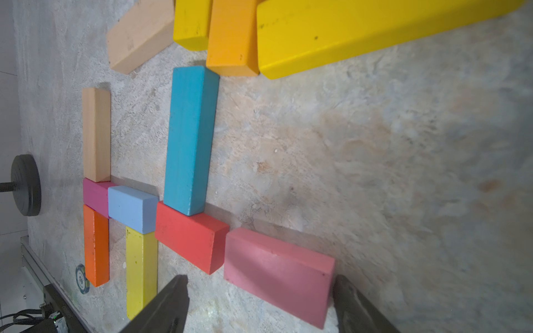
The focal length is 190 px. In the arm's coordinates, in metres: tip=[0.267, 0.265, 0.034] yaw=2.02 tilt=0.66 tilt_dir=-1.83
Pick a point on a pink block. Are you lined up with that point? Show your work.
Pink block: pixel (277, 277)
Spot straight below the gripper: (265, 276)
Offset right in the image ≈ 0.006 m
Offset up in the image ≈ 0.001 m
Image right, in the arm's axes = (cos(yaw), sin(yaw)) = (cos(2.02), sin(2.02)) = (-0.434, 0.901)
Image up, in the arm's axes = (-sin(yaw), cos(yaw)) = (-0.901, -0.434)
Move = offset right × image right + offset up × image up = 0.006 × (-0.434, 0.901) + 0.001 × (-0.901, -0.434) = (-0.004, 0.005) m
Goal = tip + move = (0.267, 0.265) + (-0.004, 0.005) = (0.263, 0.270) m
Length of the move = √((-0.004)² + 0.005²) = 0.006 m
Lined up (within 0.02 m)? 0.006 < 0.02, so yes
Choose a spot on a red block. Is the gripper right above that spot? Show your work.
Red block: pixel (187, 233)
Spot straight below the gripper: (265, 276)
Offset right in the image ≈ -0.061 m
Offset up in the image ≈ 0.012 m
Image right, in the arm's axes = (cos(yaw), sin(yaw)) = (cos(2.02), sin(2.02)) = (-0.434, 0.901)
Image up, in the arm's axes = (-sin(yaw), cos(yaw)) = (-0.901, -0.434)
Move = offset right × image right + offset up × image up = -0.061 × (-0.434, 0.901) + 0.012 × (-0.901, -0.434) = (0.016, -0.060) m
Goal = tip + move = (0.267, 0.265) + (0.016, -0.060) = (0.283, 0.205) m
Length of the move = √(0.016² + (-0.060)²) = 0.062 m
Lined up (within 0.02 m)? 0.062 ≥ 0.02, so no
